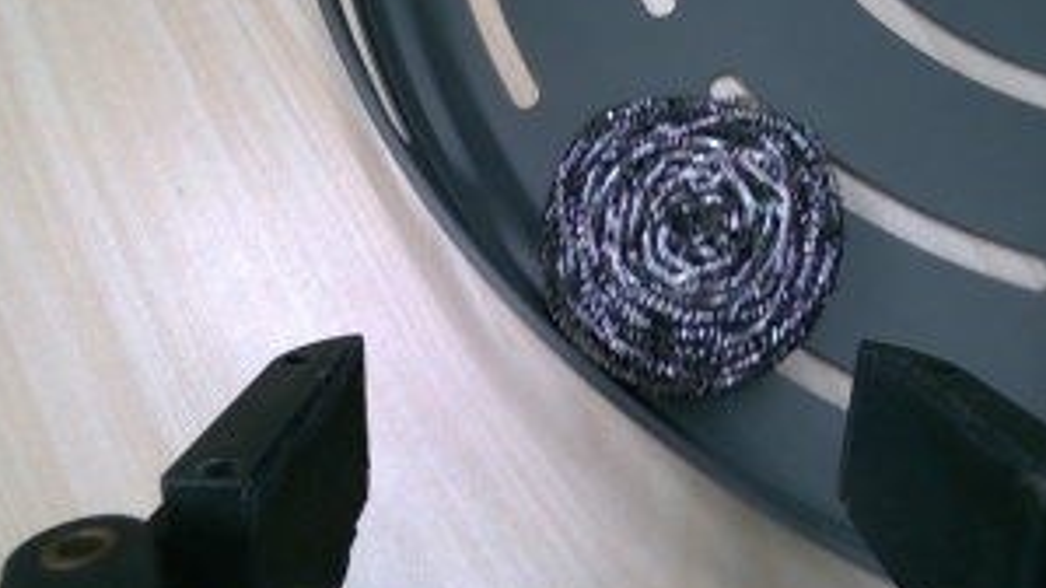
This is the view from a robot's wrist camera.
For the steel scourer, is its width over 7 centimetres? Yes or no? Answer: no
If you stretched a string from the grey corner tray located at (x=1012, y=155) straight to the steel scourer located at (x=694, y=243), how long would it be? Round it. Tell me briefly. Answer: The distance is about 9 centimetres.
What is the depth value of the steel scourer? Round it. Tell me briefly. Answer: 14 centimetres or so.
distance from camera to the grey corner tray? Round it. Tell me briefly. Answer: 17 centimetres.
